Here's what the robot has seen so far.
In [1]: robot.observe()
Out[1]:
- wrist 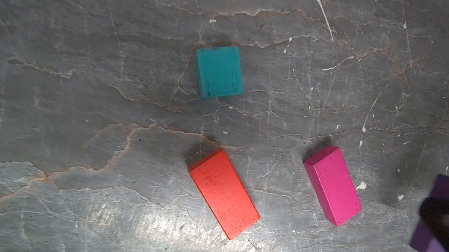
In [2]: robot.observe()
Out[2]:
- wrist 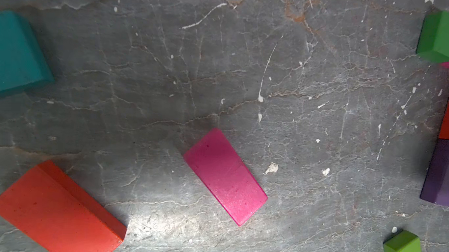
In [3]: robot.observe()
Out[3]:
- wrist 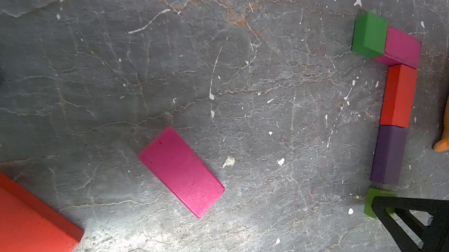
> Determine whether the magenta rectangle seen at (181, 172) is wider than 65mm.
no
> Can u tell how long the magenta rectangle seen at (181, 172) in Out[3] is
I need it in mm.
A ruler laid along the magenta rectangle seen at (181, 172) in Out[3] would read about 60mm.
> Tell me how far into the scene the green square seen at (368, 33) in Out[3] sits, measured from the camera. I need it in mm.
The z-distance from the camera to the green square seen at (368, 33) in Out[3] is 207mm.
